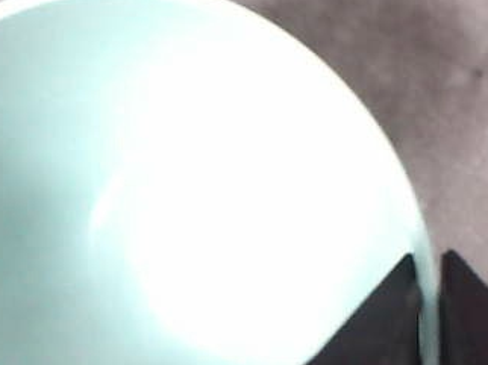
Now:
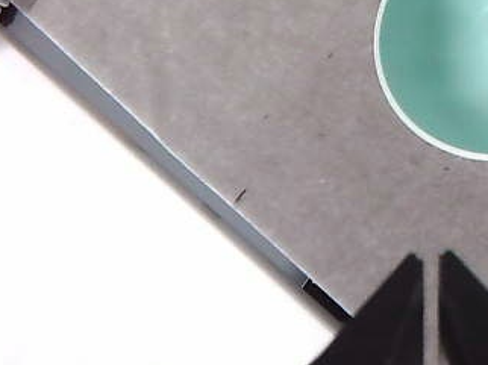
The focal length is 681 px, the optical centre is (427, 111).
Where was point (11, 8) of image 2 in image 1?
out of view
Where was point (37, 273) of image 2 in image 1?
out of view
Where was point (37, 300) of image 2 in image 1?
out of view
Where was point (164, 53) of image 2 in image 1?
out of view
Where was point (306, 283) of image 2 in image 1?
out of view
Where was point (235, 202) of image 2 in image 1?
out of view
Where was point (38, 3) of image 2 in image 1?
out of view
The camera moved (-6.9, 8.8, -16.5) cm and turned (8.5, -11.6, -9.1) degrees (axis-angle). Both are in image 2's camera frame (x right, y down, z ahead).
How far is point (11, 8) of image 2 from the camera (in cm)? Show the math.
In image 1: out of view, so can't triangulate
Depth by eye ≈ 47.7 cm
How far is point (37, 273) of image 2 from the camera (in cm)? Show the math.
In image 1: out of view, so can't triangulate
Depth by eye ≈ 40.3 cm
